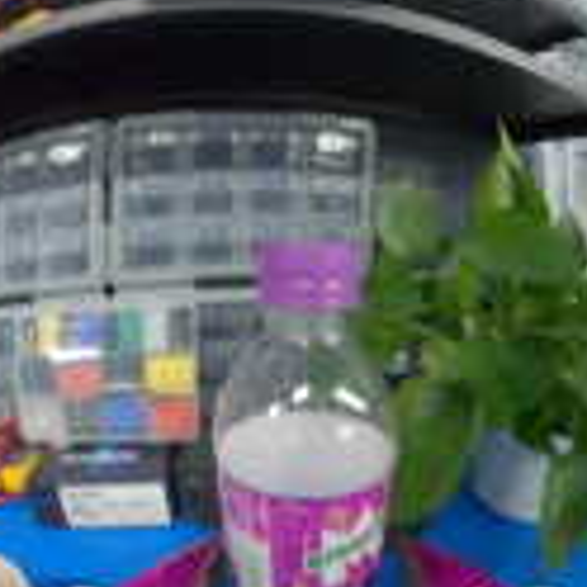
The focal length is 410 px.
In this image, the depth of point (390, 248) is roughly 293 millimetres.
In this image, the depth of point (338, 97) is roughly 526 millimetres.
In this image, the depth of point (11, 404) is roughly 396 millimetres.
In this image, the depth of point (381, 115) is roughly 575 millimetres.
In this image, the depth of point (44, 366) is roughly 350 millimetres.
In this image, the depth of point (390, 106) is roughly 546 millimetres.
